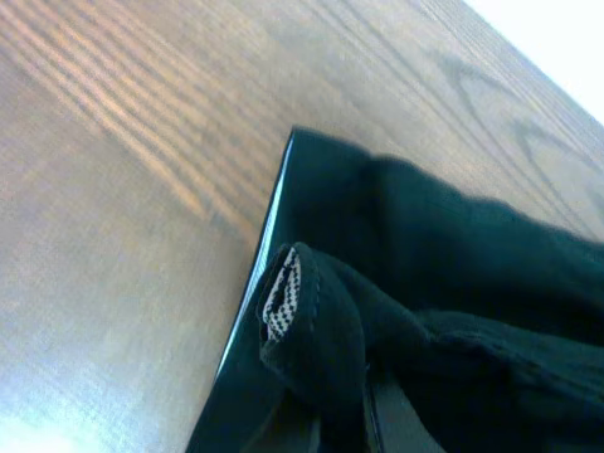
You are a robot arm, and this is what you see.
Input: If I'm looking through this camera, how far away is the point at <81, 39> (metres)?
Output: 0.275m.
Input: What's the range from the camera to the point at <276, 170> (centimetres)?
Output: 28.3cm.
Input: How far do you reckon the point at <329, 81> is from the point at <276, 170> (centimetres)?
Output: 9.5cm.
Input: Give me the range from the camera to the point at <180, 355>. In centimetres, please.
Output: 23.0cm.
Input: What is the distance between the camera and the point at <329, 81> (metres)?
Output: 0.323m.
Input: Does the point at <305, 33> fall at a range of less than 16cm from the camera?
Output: No.
